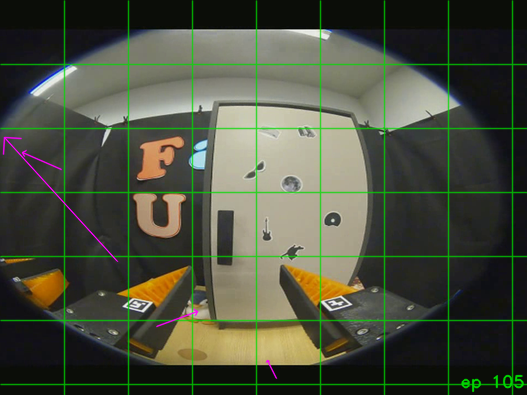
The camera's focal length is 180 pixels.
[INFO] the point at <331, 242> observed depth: 40.1 cm
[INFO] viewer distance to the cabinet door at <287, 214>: 39.5 cm
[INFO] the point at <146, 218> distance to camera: 78.9 cm
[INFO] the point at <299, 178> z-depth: 40.2 cm
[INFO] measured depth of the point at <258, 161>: 39.7 cm
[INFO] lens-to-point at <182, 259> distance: 84.0 cm
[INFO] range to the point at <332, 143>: 41.6 cm
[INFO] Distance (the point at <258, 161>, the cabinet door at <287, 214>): 15.3 cm
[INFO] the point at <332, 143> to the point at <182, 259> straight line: 93.9 cm
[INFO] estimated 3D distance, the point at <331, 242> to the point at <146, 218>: 89.1 cm
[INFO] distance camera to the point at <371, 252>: 100.9 cm
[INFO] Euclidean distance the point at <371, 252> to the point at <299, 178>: 103.3 cm
